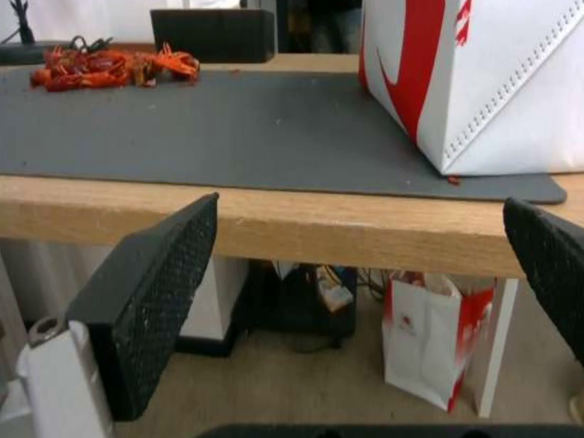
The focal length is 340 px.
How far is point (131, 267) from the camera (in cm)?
8.3
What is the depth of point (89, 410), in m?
0.060
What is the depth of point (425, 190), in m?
0.226
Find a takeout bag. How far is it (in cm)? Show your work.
Pixel: (432, 321)
Opposite edges: (384, 314), (472, 349)
Size in the image = √((472 − 384)² + (349 − 314)²) = 95 px
True size ≈ 25.7 cm
Distance = focal length × true size ÷ size in the image = 340 × 25.7 ÷ 95 = 92.0 cm
